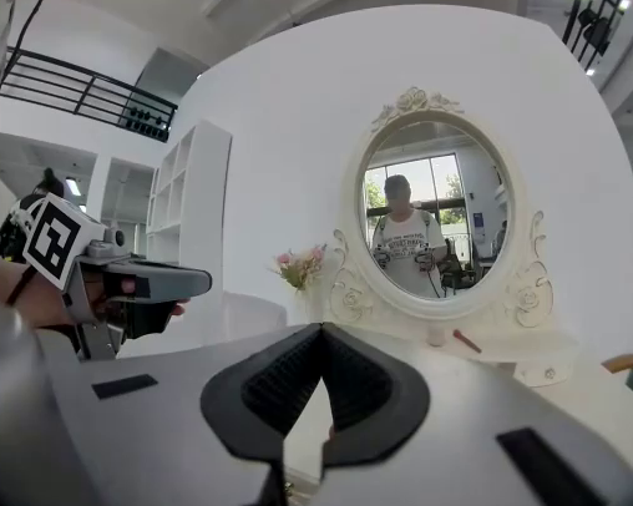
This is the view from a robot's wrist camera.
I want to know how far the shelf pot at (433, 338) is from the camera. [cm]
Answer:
41.5 cm
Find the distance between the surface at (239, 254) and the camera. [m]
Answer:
0.969 m
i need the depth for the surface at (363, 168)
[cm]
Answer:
58.2 cm
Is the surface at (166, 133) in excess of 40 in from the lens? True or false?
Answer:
true
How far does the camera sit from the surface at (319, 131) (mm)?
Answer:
672 mm
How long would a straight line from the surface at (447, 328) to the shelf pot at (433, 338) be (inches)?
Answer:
3.0 in
